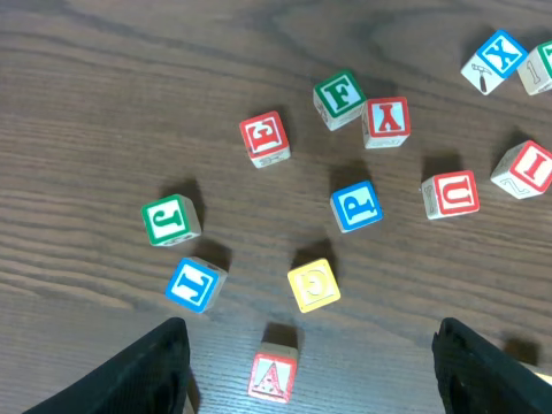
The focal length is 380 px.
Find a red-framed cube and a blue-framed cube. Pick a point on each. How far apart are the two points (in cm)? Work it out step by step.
Red-framed cube: pixel (263, 132), depth ≈ 27.5 cm
Blue-framed cube: pixel (355, 202), depth ≈ 26.9 cm
Difference in the image plane ≈ 8.4 cm
Depth difference = 27.5 - 26.9 = 0.6 cm
Total distance = sqrt(difference in the image plane^2 + depth difference^2) = sqrt(8.4^2 + 0.6^2) = 8.4 cm
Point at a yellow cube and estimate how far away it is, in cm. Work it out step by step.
Position in the image: (312, 280)
Opposite edges: (305, 264), (321, 305)
Apparent size = sqrt((321 - 305)^2 + (305 - 264)^2) = 44 px
Actual size ≈ 3.0 cm
Depth = focal length * actual size / apparent size = 380 * 3.0 / 44 = 25.9 cm
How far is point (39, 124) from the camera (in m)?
0.307
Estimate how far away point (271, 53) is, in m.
0.314
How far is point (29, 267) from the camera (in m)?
0.293
